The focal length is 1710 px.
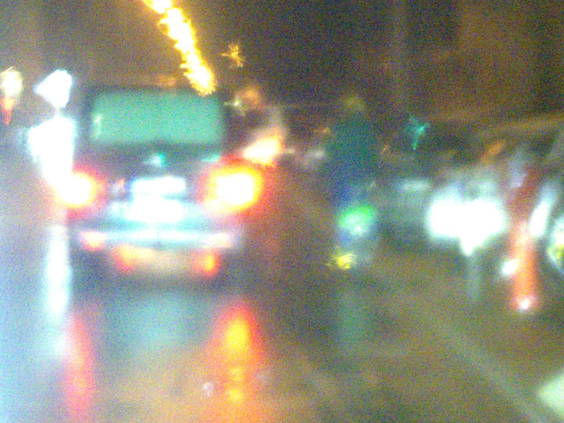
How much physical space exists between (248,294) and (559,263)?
11.5ft

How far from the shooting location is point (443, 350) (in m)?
10.7

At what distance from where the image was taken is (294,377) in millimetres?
9387

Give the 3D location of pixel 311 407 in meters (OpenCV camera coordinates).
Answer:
(0.15, 0.98, 8.63)

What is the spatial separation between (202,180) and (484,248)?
3676 mm

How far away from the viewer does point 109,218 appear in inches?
648

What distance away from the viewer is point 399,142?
1691cm

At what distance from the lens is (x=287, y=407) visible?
862 cm

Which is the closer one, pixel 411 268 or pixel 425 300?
pixel 425 300

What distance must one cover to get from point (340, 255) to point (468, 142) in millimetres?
1652

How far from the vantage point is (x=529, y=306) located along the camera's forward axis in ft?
41.7

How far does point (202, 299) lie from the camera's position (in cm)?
1661

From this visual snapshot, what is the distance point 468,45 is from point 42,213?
42866mm

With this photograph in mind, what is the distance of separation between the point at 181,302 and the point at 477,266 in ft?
12.5

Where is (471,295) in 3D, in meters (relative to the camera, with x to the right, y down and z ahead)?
(1.51, 0.66, 13.69)

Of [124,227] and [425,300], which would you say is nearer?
[425,300]

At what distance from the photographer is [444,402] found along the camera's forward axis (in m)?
8.86

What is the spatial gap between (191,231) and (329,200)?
1408mm

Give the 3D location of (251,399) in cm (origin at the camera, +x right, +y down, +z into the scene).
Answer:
(-16, 96, 881)

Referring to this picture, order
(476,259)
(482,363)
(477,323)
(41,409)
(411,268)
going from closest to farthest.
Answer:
(41,409), (482,363), (477,323), (476,259), (411,268)

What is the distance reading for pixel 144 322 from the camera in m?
16.4

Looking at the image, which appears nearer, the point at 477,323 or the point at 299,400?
the point at 299,400

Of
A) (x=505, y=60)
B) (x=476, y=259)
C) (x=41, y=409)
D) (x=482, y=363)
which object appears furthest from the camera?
(x=505, y=60)
